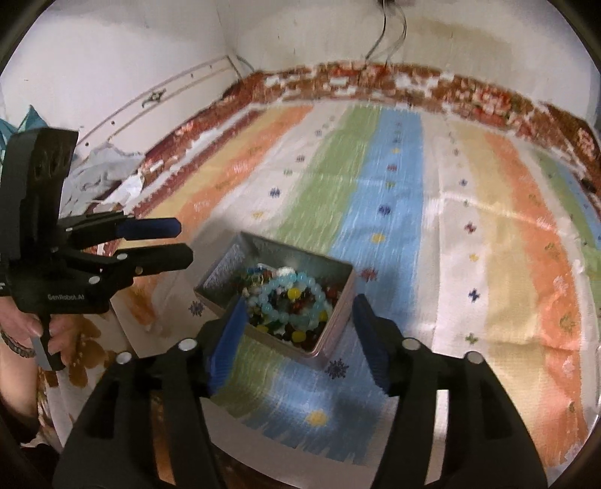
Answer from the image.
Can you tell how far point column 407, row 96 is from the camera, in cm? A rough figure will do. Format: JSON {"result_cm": 66}
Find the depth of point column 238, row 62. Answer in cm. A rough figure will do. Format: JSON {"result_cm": 105}
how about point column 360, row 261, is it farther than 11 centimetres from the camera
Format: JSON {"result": true}
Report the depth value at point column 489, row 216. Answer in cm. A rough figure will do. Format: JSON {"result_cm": 28}
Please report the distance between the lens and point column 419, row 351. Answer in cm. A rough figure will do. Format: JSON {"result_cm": 7}
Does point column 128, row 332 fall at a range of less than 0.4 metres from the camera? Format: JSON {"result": true}
